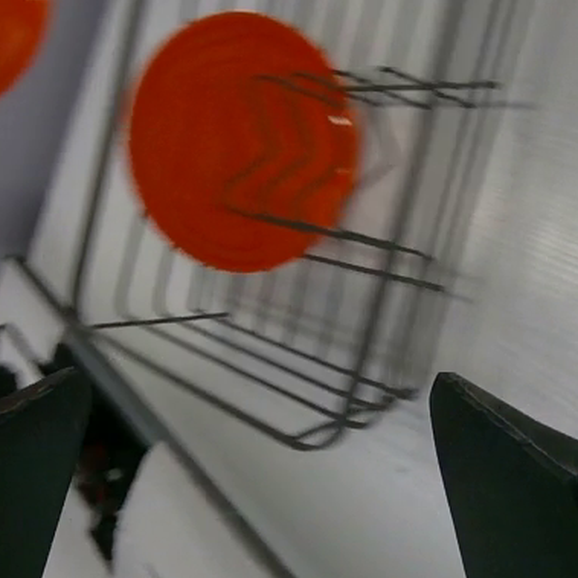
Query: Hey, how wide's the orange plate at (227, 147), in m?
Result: Around 0.134 meters.
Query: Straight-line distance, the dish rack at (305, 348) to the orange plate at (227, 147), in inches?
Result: Around 5.4 inches.
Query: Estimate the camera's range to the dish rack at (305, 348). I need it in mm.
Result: Around 390 millimeters.
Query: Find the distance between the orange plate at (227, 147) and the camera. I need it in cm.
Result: Around 35.5 centimeters.
